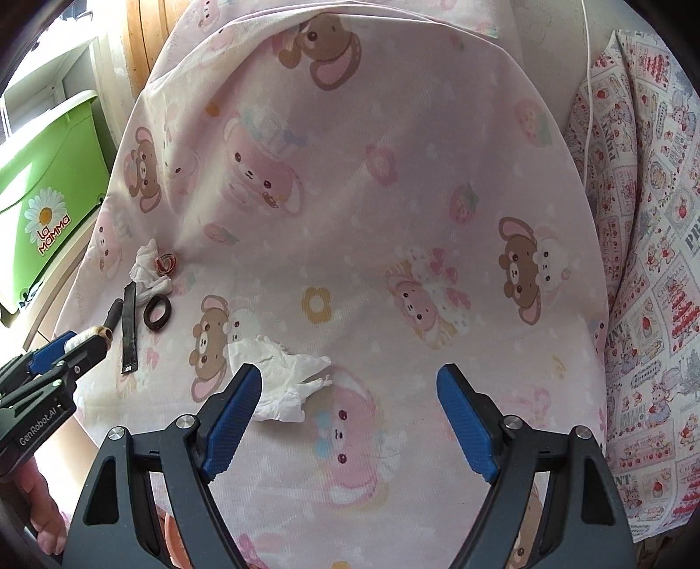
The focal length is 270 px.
Taking the spot at pixel x=361, y=89 as the reference, the spot at pixel x=294, y=300 is farther away by 4.0 inches.
Straight-line distance, the spot at pixel x=496, y=495 to the spot at pixel x=361, y=89: 6.9 inches.
Measured from the camera, the spot at pixel x=523, y=326 is 7.3 inches away.
The depth at the spot at pixel x=496, y=495 is 1.7 inches.
